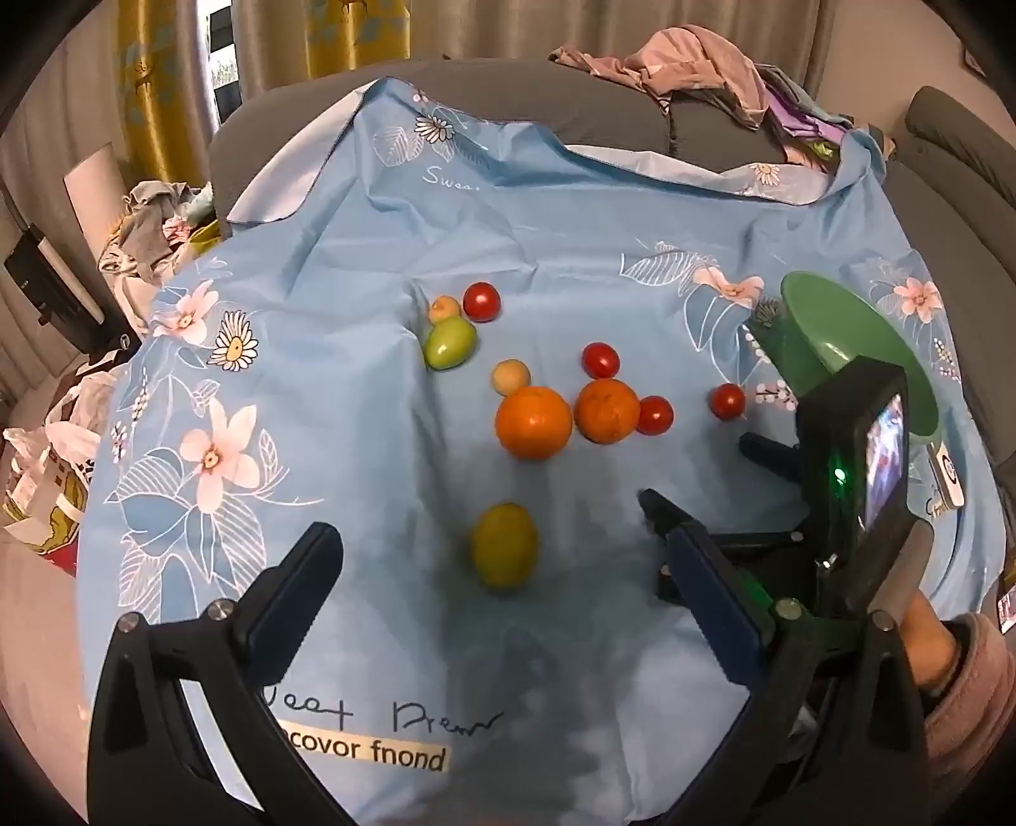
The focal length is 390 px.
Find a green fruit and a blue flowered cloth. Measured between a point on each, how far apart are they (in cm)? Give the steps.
Green fruit: at (449, 342), depth ≈ 26.9 cm
Blue flowered cloth: at (280, 399), depth ≈ 25.5 cm
Gap in the image plane ≈ 13.5 cm
Depth gap = 26.9 - 25.5 = 1.4 cm
Total distance = √(gap in the image plane² + depth gap²) = √(13.5² + 1.4²) = 13.6 cm
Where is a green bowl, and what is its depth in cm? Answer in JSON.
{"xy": [827, 328], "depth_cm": 31.6}
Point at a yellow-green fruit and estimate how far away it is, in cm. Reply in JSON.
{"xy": [506, 543], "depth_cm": 18.4}
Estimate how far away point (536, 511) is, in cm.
22.3
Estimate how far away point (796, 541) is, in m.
0.119
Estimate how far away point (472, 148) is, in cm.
44.8
